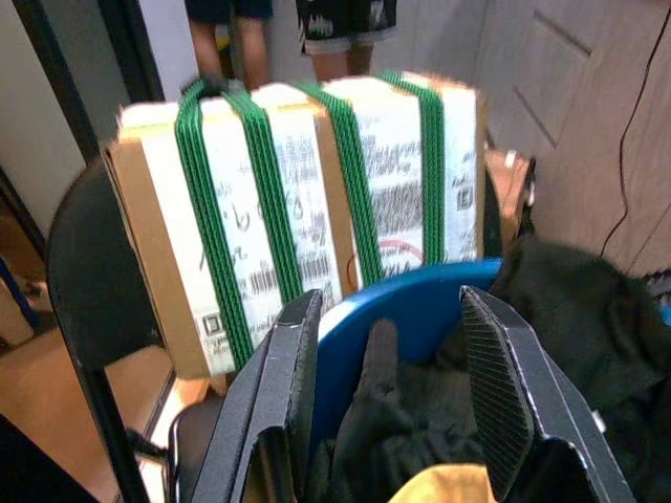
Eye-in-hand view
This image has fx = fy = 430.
- What is the distance between the dark chair located at (x=73, y=272) and pixel (x=454, y=477), measured point to point?
Options: 0.212 meters | 0.301 meters | 0.149 meters | 0.105 meters
- 0.301 meters
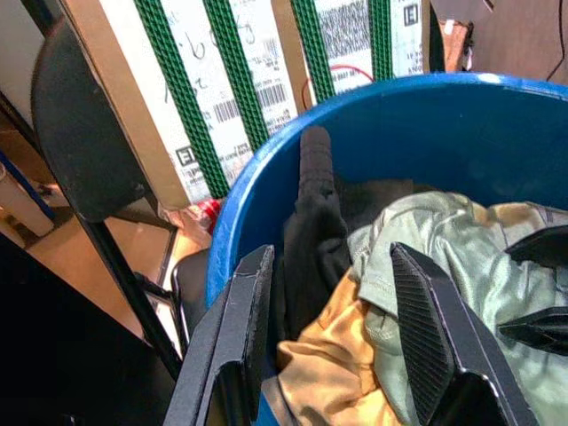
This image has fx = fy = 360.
- What is the distance between pixel (x=321, y=185) and the dark garment located at (x=311, y=231), measured point to point?
Options: 0.028 meters | 0.007 meters | 0.014 meters
- 0.028 meters
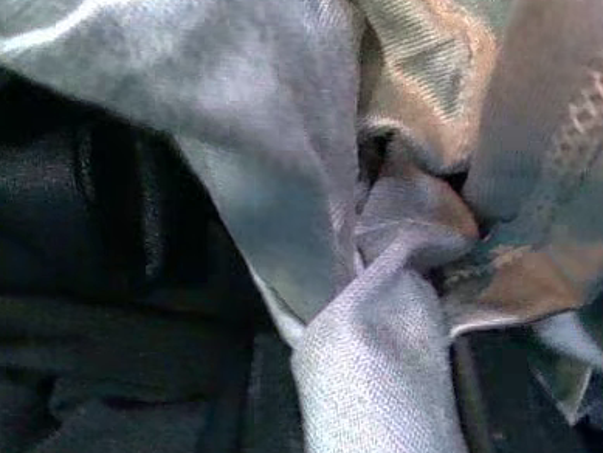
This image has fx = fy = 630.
- What is the distance between pixel (x=534, y=338) and pixel (x=199, y=11), measured point to point?
Options: 0.064 meters | 0.131 meters
- 0.064 meters
